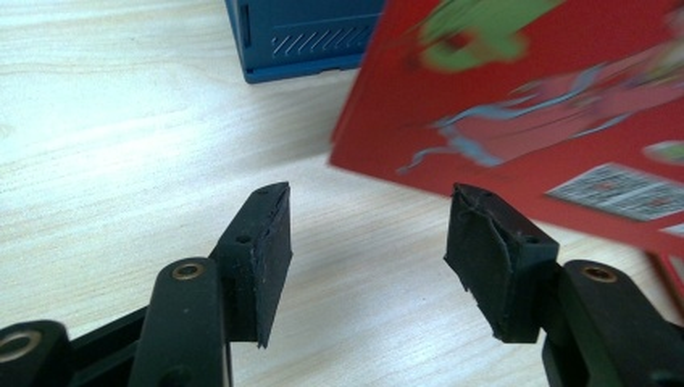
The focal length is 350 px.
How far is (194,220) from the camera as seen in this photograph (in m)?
0.151

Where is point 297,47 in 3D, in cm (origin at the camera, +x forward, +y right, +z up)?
(16.7, -2.0, 7.0)

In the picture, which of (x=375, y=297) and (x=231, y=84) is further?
(x=231, y=84)

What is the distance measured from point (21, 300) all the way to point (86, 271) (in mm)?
22

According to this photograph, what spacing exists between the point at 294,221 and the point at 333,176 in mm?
29

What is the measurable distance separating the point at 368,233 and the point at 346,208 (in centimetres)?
1.5

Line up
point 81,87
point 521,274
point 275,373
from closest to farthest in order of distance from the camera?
1. point 521,274
2. point 275,373
3. point 81,87

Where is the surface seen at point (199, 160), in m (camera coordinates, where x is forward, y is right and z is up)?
(0.159, -0.064, 0.015)

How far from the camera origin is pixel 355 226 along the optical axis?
0.163m

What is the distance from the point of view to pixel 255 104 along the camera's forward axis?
173mm

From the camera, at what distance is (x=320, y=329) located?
146 millimetres

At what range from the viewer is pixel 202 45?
0.585 feet

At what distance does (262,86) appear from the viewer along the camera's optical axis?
0.580 feet

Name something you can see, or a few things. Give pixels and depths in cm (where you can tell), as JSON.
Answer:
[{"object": "red book", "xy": [518, 105]}, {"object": "blue file rack", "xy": [302, 36], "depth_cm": 16.2}]

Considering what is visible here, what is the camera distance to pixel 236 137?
166 mm

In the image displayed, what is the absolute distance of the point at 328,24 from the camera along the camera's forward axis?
0.520ft

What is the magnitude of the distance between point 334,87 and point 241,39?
53mm

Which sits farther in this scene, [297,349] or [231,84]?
[231,84]
